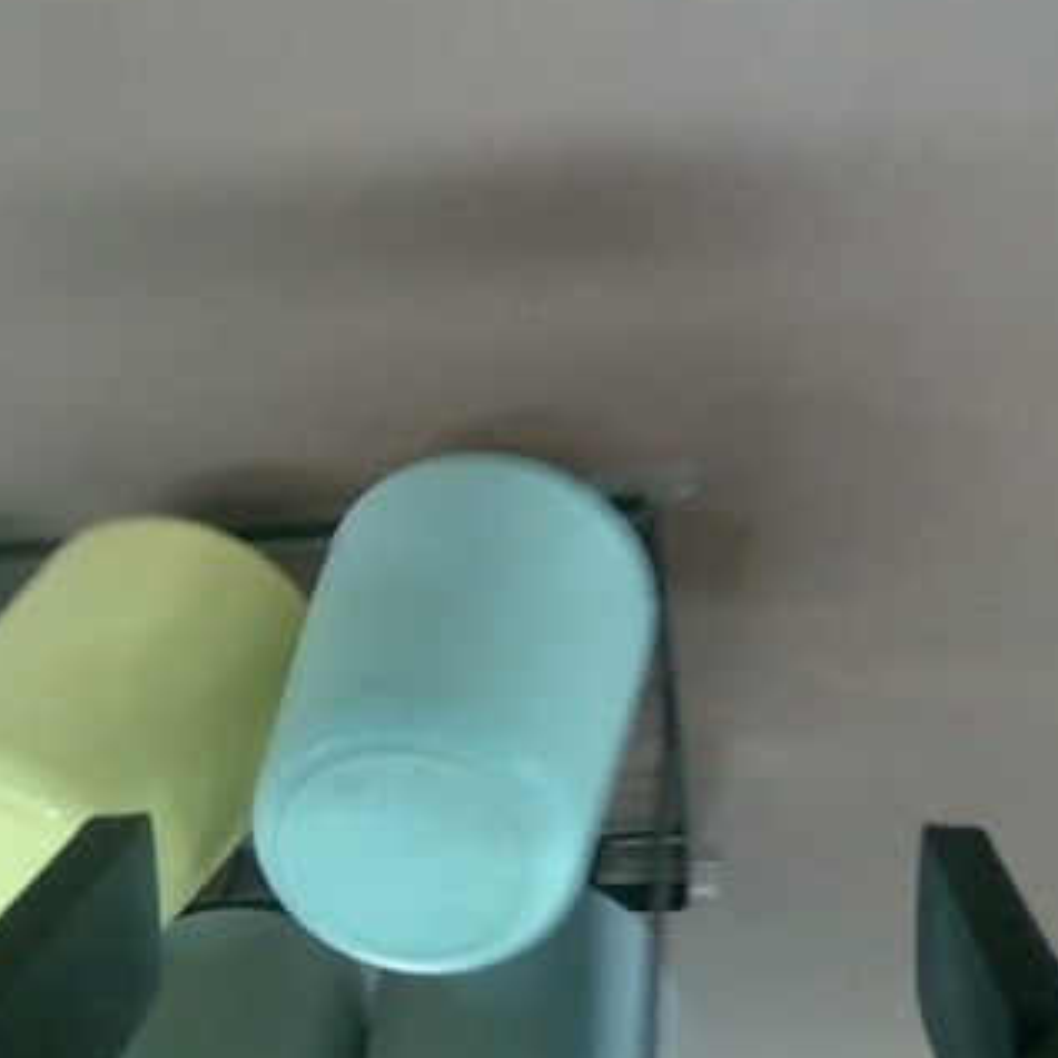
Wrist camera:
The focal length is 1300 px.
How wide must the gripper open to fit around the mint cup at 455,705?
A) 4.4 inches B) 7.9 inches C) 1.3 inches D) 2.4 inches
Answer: D)
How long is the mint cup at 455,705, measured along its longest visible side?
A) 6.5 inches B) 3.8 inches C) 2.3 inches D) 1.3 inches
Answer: B)
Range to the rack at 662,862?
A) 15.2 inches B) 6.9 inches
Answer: A)
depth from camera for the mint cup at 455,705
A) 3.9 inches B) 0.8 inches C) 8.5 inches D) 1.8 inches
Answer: C)
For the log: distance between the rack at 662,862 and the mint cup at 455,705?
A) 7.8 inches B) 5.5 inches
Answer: A)
